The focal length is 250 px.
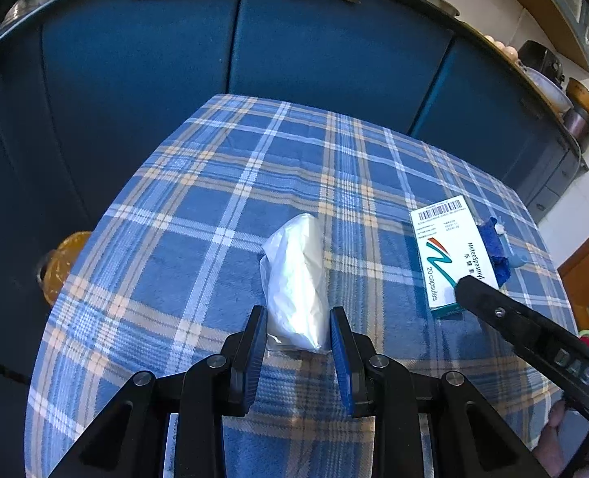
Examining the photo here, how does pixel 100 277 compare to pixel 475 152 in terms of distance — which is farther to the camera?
pixel 475 152

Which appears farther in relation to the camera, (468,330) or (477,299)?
(468,330)

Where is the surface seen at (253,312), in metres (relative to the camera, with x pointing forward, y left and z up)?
(0.112, 0.019, -0.034)

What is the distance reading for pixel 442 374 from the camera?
0.124 m

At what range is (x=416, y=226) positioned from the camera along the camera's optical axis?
0.190 metres

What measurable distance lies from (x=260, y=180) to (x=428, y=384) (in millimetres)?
185

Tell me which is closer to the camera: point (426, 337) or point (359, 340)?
point (359, 340)

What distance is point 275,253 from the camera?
0.130 meters

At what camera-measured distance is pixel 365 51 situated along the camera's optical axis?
0.329 m

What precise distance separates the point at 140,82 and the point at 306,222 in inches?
15.81

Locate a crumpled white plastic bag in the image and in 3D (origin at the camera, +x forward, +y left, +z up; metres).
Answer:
[296, 279], at (0.117, -0.001, -0.019)

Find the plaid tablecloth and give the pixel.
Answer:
(192, 222)

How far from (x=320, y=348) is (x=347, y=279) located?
2.41 inches

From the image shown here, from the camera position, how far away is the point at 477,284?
0.114m

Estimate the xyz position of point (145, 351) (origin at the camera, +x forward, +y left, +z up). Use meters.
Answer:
(0.107, 0.080, -0.059)

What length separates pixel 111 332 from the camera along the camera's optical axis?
0.107 m

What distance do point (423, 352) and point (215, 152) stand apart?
238 millimetres

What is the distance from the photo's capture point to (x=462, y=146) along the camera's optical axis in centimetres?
50.9

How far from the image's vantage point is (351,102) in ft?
1.347
